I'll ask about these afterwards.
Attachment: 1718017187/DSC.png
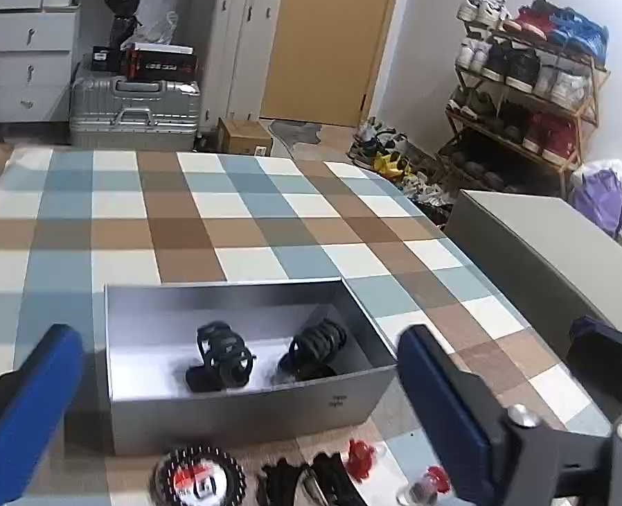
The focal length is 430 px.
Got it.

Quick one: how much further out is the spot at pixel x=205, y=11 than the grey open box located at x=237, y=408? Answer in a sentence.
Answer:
The spot at pixel x=205, y=11 is more remote from the camera than the grey open box located at x=237, y=408 by 51.8 inches.
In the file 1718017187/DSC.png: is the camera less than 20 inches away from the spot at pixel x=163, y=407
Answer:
Yes.
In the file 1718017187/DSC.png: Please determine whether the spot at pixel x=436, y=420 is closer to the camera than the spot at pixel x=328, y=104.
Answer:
Yes.
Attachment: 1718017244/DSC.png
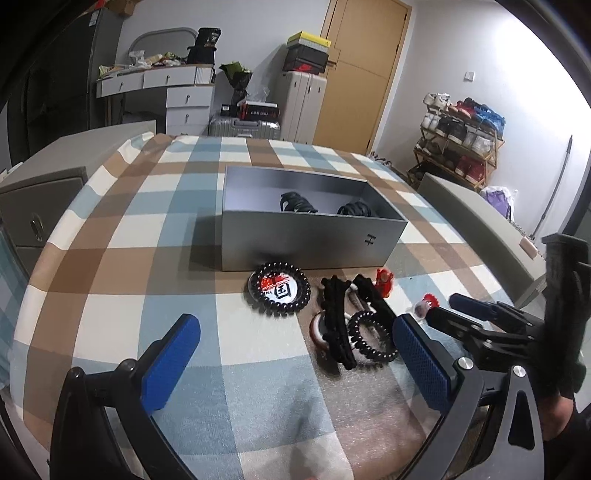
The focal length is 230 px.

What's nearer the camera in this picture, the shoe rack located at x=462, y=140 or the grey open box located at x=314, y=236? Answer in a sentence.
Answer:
In the comparison between the shoe rack located at x=462, y=140 and the grey open box located at x=314, y=236, the closer to the camera is the grey open box.
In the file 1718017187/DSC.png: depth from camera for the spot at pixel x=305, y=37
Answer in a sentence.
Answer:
The distance from the camera to the spot at pixel x=305, y=37 is 86.0 inches.
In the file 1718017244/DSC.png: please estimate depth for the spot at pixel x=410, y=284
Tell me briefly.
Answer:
The depth of the spot at pixel x=410, y=284 is 9.5 inches.
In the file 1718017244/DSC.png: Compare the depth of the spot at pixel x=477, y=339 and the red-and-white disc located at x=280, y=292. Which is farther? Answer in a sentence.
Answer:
Of the spot at pixel x=477, y=339 and the red-and-white disc located at x=280, y=292, the more remote from the camera is the red-and-white disc located at x=280, y=292.
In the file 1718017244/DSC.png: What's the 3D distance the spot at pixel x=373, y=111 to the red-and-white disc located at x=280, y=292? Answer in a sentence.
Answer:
Measured in 3D, the distance from the spot at pixel x=373, y=111 to the red-and-white disc located at x=280, y=292 is 102.2 inches.
